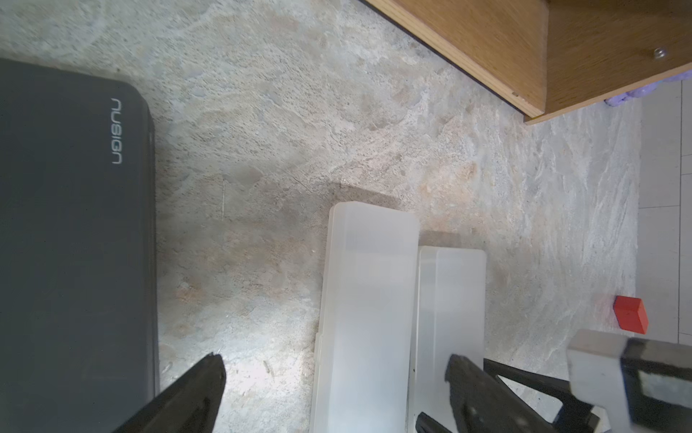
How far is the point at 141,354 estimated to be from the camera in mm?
109

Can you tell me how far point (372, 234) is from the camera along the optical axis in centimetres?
17.1

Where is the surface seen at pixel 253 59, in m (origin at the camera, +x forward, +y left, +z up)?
(0.156, 0.054, 0.100)

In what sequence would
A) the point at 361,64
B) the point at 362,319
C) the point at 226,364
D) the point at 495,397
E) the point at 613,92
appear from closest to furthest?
the point at 495,397 < the point at 226,364 < the point at 362,319 < the point at 361,64 < the point at 613,92

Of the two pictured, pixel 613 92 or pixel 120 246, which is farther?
pixel 613 92

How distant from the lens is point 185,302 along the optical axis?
13.7 cm

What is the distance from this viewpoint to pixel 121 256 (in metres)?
0.106

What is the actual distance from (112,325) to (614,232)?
2.244 ft

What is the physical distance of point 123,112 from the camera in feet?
0.348

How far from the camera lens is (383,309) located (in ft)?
0.581

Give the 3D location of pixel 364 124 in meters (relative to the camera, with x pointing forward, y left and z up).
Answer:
(0.194, -0.022, 0.075)

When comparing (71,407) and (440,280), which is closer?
(71,407)

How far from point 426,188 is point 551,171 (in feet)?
0.797

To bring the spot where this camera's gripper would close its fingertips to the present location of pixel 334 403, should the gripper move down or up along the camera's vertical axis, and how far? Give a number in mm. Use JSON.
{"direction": "down", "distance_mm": 58}

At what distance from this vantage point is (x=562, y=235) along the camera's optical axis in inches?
13.64

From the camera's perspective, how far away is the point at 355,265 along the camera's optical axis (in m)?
0.166

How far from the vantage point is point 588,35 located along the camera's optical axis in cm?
25.5

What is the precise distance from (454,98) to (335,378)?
258 mm

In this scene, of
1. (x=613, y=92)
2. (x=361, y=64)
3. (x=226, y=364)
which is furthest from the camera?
(x=613, y=92)

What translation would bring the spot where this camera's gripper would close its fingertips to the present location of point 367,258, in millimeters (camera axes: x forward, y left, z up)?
(75, -21, 28)

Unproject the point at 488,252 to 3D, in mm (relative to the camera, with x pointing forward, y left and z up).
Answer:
(266, -167, -29)

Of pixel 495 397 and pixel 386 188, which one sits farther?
pixel 386 188

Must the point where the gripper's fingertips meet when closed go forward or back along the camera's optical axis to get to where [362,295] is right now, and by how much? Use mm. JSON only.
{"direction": "forward", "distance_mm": 74}

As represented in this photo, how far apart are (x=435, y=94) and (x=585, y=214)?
350 mm

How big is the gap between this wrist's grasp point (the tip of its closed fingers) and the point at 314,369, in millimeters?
90

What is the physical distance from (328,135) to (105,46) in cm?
12.7

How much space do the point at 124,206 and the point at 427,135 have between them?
0.226 metres
